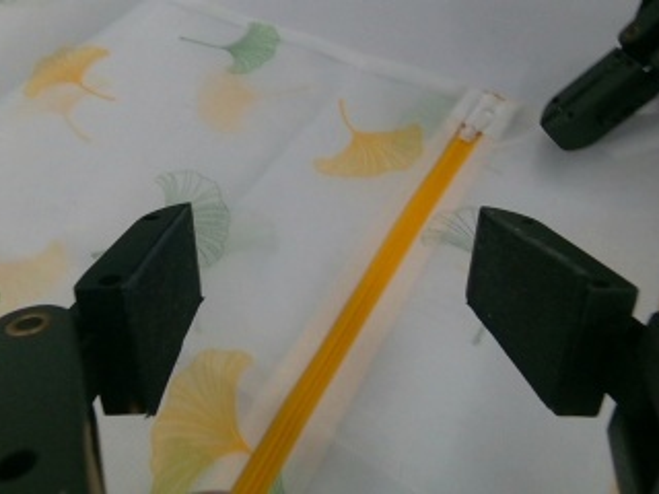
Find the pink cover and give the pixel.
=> I can't find the pink cover in this picture.
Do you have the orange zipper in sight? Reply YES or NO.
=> YES
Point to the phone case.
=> I don't see a phone case.
